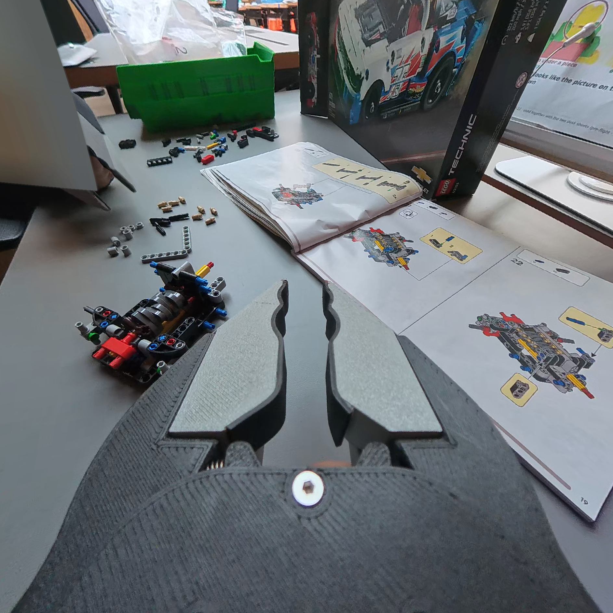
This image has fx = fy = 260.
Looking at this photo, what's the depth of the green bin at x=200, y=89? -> 50.5 centimetres
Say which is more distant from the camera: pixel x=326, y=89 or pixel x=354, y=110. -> pixel x=326, y=89
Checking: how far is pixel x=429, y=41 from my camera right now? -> 28.3 centimetres
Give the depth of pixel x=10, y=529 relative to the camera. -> 13.6 centimetres
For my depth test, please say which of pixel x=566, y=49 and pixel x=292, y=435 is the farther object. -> pixel x=566, y=49
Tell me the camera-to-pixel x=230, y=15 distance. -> 60.0 centimetres
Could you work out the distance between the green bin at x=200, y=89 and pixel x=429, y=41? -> 42.1 centimetres
